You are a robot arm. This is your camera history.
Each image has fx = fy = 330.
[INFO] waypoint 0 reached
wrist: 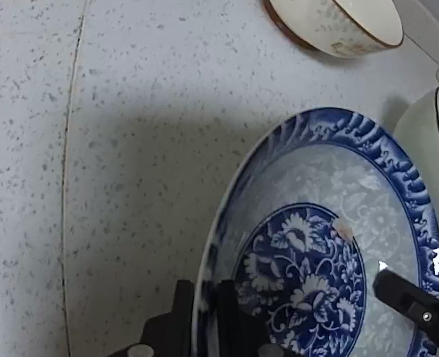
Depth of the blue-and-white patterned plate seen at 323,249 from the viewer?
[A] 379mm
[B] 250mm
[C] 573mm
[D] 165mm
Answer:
[D] 165mm
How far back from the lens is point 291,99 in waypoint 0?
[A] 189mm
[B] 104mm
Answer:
[A] 189mm
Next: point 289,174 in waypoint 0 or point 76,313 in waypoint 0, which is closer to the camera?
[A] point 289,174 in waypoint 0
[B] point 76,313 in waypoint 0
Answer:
[B] point 76,313 in waypoint 0
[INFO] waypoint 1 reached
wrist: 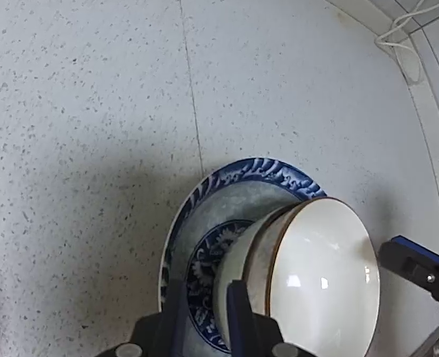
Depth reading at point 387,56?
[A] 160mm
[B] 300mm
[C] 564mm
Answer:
[C] 564mm
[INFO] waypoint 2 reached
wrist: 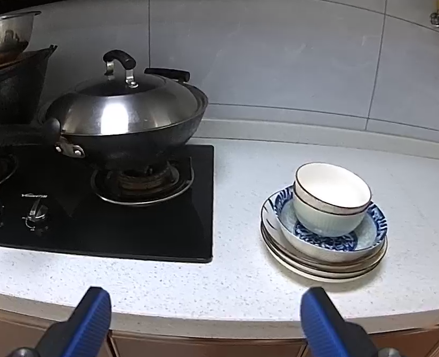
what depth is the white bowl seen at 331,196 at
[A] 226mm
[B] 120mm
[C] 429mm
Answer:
[C] 429mm
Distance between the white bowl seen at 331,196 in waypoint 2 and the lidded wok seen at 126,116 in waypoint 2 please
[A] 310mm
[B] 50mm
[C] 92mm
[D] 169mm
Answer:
[A] 310mm
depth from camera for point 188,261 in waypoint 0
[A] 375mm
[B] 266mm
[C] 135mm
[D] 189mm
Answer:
[C] 135mm
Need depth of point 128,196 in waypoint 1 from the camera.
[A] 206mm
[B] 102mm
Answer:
[A] 206mm
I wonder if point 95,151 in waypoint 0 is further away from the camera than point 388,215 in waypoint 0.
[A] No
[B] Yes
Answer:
[A] No
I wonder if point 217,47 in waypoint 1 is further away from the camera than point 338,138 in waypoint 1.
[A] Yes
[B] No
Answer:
[B] No
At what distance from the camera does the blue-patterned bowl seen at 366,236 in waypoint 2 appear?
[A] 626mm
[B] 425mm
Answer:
[B] 425mm
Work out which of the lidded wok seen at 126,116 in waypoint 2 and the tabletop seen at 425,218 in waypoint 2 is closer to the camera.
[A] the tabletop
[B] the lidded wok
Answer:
[B] the lidded wok
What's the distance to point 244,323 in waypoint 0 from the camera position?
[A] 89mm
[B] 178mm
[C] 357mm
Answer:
[A] 89mm
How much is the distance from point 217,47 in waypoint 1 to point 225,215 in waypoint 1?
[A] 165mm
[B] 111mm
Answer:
[A] 165mm
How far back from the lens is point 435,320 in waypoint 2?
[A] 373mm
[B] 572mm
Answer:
[A] 373mm
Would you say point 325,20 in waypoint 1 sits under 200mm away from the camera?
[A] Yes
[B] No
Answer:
[B] No
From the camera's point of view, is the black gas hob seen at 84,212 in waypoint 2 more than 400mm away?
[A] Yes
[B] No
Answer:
[A] Yes
